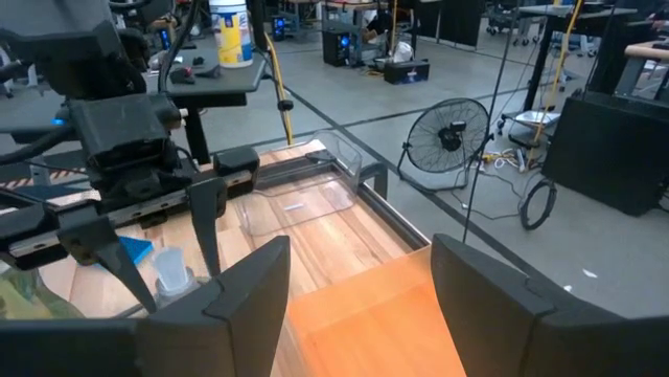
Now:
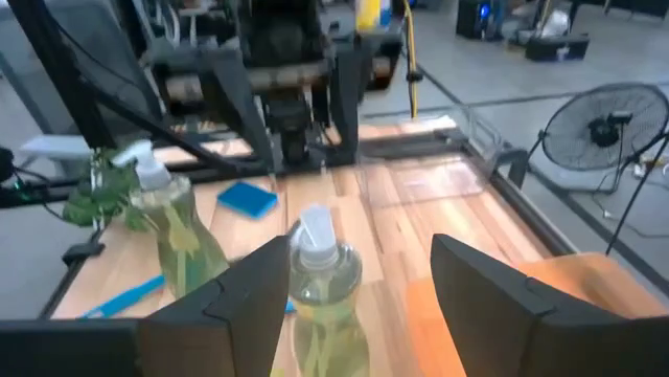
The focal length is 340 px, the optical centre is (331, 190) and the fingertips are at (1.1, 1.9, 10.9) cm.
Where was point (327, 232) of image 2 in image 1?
[180, 273]
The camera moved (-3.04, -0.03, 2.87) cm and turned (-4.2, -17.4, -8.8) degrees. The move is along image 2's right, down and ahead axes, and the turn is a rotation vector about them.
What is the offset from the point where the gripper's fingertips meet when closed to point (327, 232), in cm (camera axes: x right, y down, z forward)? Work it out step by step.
Match in image 1: (180, 273)
Lens distortion: small
Without the rotation = (180, 273) rotated by (4.2, 17.4, 8.8) degrees = (285, 227)
Shift in x = 285 − 327 = -42 px
Pixels from centre = 285 − 331 = -46 px
Depth = (focal length × move right − pixels from centre × move ahead) ÷ shift = (340 × (-3.04) − (-46) × 2.87) ÷ (-42) = (-1033.6 − (-132.02)) ÷ (-42) = -901.58 ÷ (-42) = 21.5 cm
Right of the camera = (x − centre x) × depth ÷ focal length = (327 − 331) × 21.5 ÷ 340 = -0.3 cm
Down from the camera = (y − centre y) × depth ÷ focal length = (232 − 190) × 21.5 ÷ 340 = 2.7 cm
Offset = (right, down, depth) − fingertips = (-0.3, 2.7, 21.5) − (1.1, 1.9, 10.9) = (-1.4, 0.8, 10.6) cm
Would closing now pinch that exact spot? no
